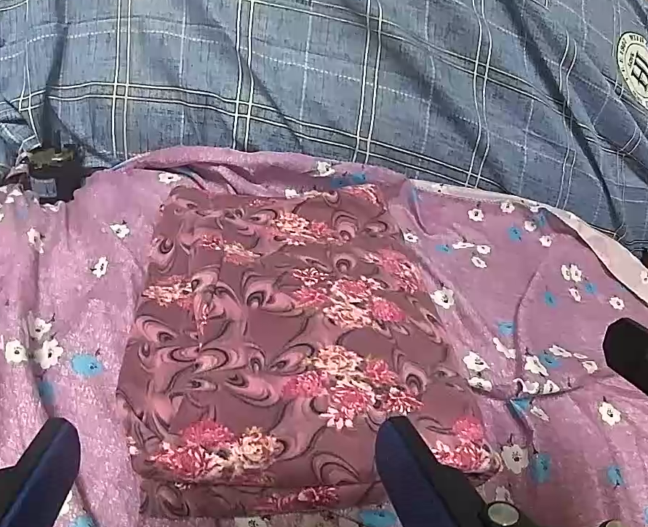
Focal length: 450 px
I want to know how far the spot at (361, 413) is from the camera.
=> It's 22.9 cm away.
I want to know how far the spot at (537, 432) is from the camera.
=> It's 28.6 cm away.
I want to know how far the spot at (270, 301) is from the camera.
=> It's 28.2 cm away.
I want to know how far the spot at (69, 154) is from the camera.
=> It's 43.6 cm away.
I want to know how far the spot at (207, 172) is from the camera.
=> It's 45.3 cm away.
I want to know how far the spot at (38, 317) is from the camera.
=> It's 27.7 cm away.
